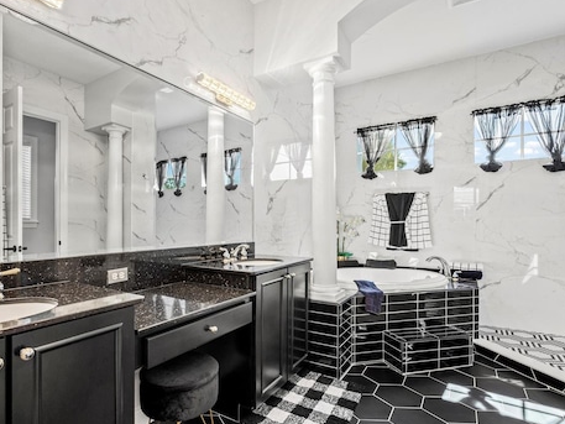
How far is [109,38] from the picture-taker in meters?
1.76

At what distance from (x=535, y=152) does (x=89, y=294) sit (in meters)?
4.50

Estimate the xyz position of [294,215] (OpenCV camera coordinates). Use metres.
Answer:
(0.11, 0.04, 3.33)

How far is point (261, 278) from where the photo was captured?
202cm

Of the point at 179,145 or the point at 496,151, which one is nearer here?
the point at 179,145

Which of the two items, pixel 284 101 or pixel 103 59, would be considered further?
pixel 284 101

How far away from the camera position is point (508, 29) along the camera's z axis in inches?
143

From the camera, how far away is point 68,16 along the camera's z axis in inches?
61.4

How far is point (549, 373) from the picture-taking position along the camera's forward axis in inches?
99.5

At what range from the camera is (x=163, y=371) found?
57.6 inches

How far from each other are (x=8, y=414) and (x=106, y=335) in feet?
1.07

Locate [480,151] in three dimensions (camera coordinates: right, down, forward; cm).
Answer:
(229, -71, 414)

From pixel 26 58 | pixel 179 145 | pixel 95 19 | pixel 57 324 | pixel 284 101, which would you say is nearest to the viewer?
pixel 57 324

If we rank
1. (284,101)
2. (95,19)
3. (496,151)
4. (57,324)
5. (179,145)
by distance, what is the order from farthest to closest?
(496,151), (284,101), (179,145), (95,19), (57,324)

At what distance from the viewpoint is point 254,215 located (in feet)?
9.92

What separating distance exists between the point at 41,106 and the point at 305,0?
2219mm

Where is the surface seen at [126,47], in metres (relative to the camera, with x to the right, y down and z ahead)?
(-0.90, -0.94, 1.86)

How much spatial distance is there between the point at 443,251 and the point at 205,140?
128 inches

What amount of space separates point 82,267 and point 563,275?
4517 mm

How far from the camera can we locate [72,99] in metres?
1.58

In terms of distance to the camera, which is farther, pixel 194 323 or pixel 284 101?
pixel 284 101

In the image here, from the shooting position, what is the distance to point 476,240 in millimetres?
4116

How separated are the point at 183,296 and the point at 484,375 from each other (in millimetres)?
2418
